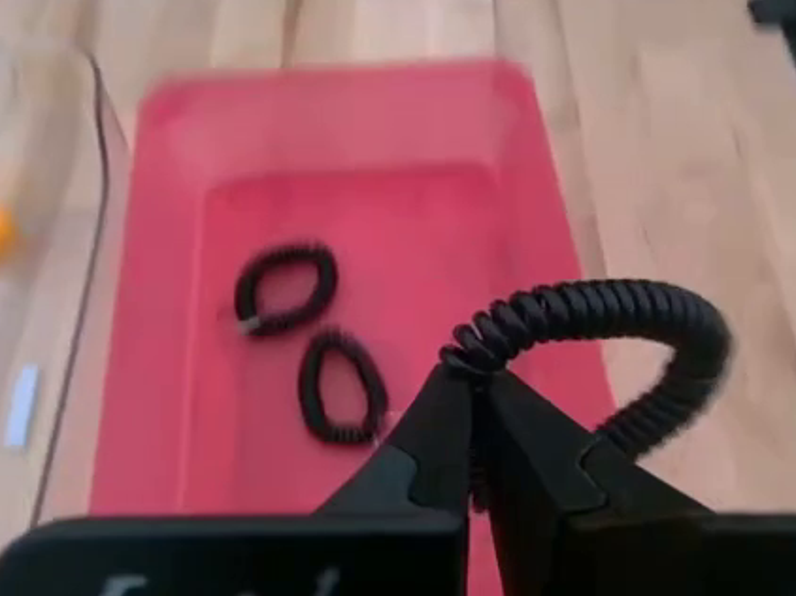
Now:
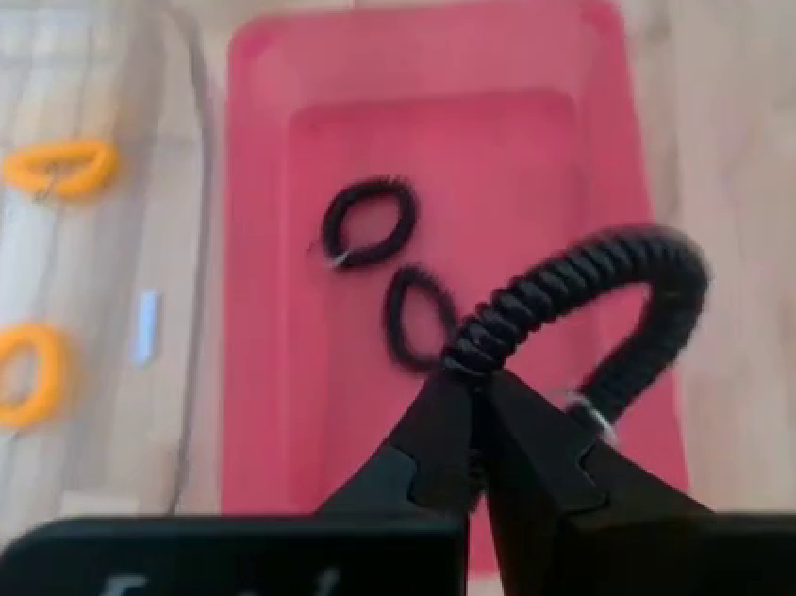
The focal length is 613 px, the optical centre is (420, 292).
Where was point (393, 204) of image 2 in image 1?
[311, 270]
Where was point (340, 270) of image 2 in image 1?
[253, 336]
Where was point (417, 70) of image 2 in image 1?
[338, 141]
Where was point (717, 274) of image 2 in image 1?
hidden
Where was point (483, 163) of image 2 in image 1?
[406, 230]
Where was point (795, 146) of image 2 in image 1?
[705, 212]
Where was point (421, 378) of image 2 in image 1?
[341, 451]
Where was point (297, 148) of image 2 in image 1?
[212, 216]
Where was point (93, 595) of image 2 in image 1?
on the gripper
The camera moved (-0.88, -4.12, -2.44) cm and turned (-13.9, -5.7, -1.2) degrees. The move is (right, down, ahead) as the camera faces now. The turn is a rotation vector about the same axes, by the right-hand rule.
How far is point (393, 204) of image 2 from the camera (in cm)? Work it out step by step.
Same point in image 1: (311, 270)
Lens distortion: small
Corrected for the turn = (311, 270) rotated by (13.9, 5.7, 1.2) degrees = (372, 116)
Shift in y = 116 − 204 = -88 px
Pixels from centre = 116 − 292 = -176 px
Depth = (focal length × move down − pixels from centre × move ahead) ÷ shift = (613 × (-4.12) − (-176) × (-2.44)) ÷ (-88) = (-2525.56 − 429.44) ÷ (-88) = -2955 ÷ (-88) = 33.6 cm
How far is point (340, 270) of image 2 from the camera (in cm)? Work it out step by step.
Same point in image 1: (253, 336)
Lens distortion: small
Corrected for the turn = (253, 336) rotated by (13.9, 5.7, 1.2) degrees = (316, 184)
Shift in y = 184 − 270 = -86 px
Pixels from centre = 184 − 292 = -108 px
Depth = (focal length × move down − pixels from centre × move ahead) ÷ shift = (613 × (-4.12) − (-108) × (-2.44)) ÷ (-86) = (-2525.56 − 263.52) ÷ (-86) = -2789.08 ÷ (-86) = 32.4 cm
